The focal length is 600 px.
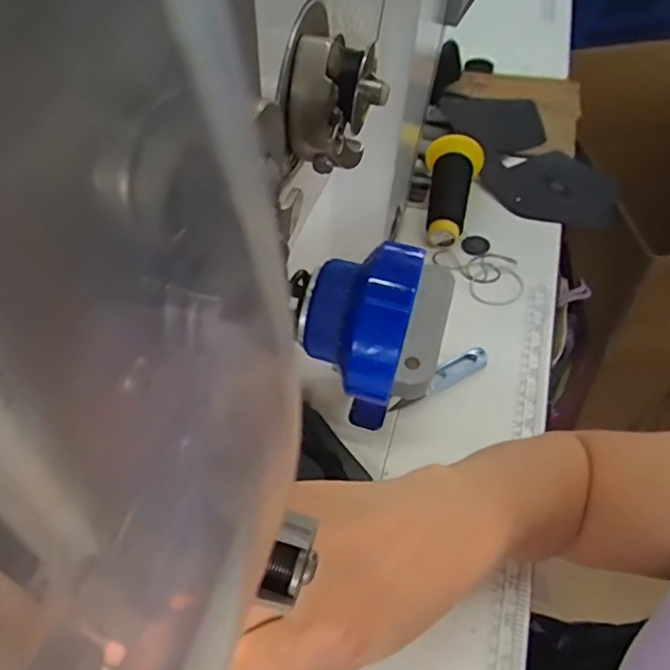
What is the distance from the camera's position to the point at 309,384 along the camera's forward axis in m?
0.443

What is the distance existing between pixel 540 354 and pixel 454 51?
1.292 feet

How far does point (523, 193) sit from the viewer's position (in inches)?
25.66

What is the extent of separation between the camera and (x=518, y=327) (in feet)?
1.788

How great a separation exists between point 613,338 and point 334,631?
0.890 meters

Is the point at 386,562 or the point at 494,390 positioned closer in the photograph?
the point at 386,562

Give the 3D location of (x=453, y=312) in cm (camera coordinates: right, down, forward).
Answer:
(10.6, -2.1, 54.1)

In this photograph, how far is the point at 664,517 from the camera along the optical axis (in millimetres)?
337

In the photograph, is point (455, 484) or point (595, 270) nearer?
point (455, 484)

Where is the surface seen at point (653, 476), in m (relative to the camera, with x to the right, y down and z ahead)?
(0.184, 0.082, 0.349)

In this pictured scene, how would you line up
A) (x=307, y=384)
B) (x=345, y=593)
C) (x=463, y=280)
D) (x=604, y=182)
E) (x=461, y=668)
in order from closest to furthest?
1. (x=345, y=593)
2. (x=461, y=668)
3. (x=307, y=384)
4. (x=463, y=280)
5. (x=604, y=182)

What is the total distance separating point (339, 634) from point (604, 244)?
28.10 inches

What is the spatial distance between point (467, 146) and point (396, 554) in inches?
19.82

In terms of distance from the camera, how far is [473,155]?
62.4 cm

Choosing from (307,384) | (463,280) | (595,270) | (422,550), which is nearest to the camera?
(422,550)

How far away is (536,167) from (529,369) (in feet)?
0.918

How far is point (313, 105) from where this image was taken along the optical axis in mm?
130

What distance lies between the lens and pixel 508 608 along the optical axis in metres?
0.396

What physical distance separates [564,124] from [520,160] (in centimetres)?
13.6

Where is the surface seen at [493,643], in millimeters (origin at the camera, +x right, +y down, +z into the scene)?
(101, 196, 384)

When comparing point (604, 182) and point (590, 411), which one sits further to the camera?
point (590, 411)

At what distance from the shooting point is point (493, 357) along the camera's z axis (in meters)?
0.518

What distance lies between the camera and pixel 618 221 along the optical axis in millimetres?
754
